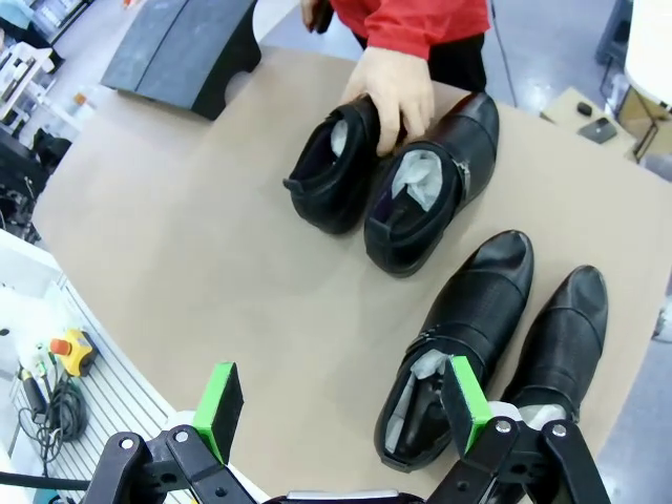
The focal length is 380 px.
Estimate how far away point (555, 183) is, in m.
0.410
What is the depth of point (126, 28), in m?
3.169
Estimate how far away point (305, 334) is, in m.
0.443
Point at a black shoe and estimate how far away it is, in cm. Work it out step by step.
Location: (328, 184)
Opposite edges: (308, 222), (375, 110)
Apparent span = √((375 - 308)² + (222 - 110)²) = 131 px
True span ≈ 14.6 cm
Distance = focal length · true span / apparent span = 380 · 14.6 / 131 = 42.4 cm
